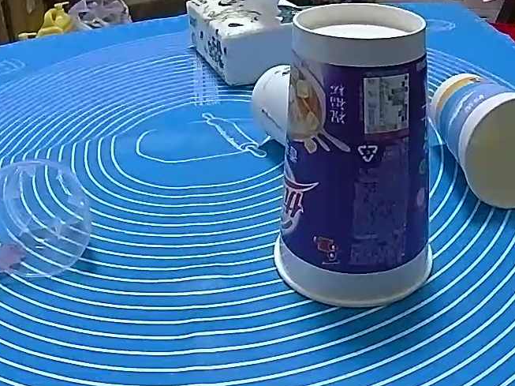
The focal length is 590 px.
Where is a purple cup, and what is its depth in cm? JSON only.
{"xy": [355, 164], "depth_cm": 23.5}
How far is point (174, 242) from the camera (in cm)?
31.8
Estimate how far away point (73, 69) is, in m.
0.551
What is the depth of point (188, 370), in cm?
24.8
